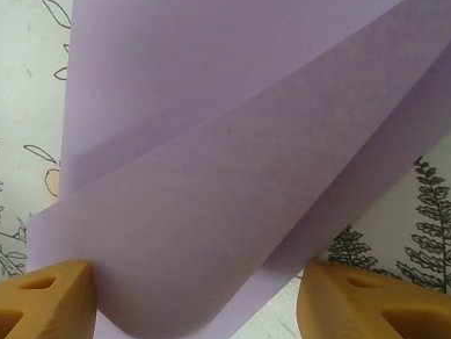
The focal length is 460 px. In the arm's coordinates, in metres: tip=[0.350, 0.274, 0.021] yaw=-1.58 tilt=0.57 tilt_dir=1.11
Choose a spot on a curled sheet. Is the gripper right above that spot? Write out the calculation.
Curled sheet: pixel (179, 216)
Going straight down, the gripper lands at: (202, 283)
Offset right in the picture ≈ -0.002 m
Offset up in the picture ≈ 0.016 m
Picture right, in the arm's axes = (cos(yaw), sin(yaw)) = (cos(-1.58), sin(-1.58)) = (-0.009, -1.000)
Picture up, in the arm's axes = (-sin(yaw), cos(yaw)) = (1.000, -0.009)
Move = offset right · picture right + offset up · picture up = -0.002 · (-0.009, -1.000) + 0.016 · (1.000, -0.009) = (0.016, 0.002) m
Target = tip + move = (0.350, 0.274) + (0.016, 0.002) = (0.366, 0.276) m
Distance to move = √(0.016² + 0.002²) = 0.016 m
Lined up (within 0.02 m)? 0.016 < 0.02, so yes
